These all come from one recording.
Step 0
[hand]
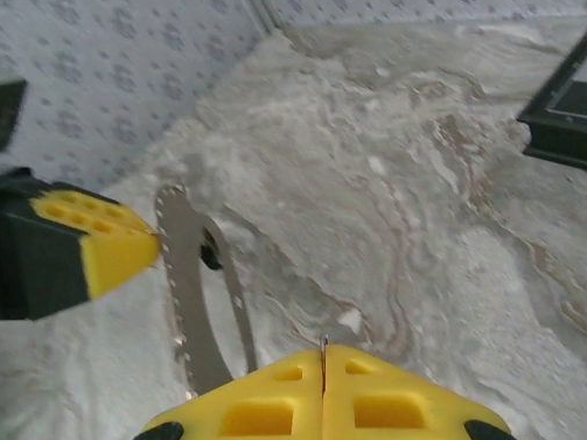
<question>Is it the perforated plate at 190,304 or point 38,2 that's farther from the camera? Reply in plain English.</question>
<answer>Point 38,2 is the farther one.</answer>
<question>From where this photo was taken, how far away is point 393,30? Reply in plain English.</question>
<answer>About 64.7 cm from the camera.</answer>
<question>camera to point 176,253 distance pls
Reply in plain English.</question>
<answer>I'd estimate 26.2 cm.</answer>
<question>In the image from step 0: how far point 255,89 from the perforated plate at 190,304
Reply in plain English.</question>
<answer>About 53.9 cm apart.</answer>
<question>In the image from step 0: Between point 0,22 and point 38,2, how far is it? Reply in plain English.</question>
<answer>It comes to 6.1 cm.</answer>
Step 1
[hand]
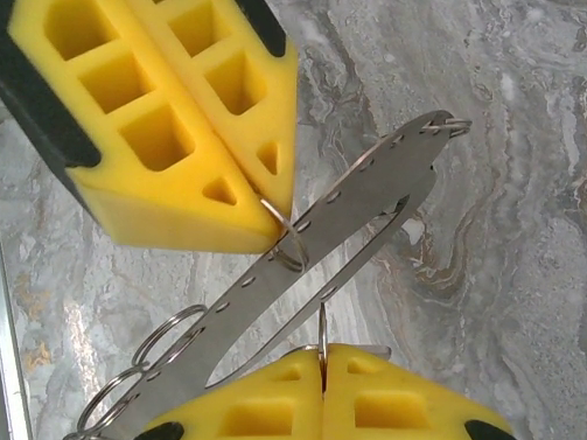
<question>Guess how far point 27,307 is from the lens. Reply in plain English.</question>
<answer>Roughly 33.4 cm from the viewpoint.</answer>
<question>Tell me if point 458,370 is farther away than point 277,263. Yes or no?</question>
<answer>yes</answer>
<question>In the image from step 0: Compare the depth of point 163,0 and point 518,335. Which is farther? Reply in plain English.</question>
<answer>That would be point 163,0.</answer>
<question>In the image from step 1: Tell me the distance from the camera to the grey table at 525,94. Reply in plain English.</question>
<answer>Roughly 40.7 cm from the viewpoint.</answer>
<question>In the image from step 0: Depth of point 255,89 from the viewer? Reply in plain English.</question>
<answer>Depth: 73.2 cm.</answer>
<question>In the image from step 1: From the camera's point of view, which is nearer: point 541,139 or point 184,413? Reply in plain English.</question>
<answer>Point 184,413 sits closer.</answer>
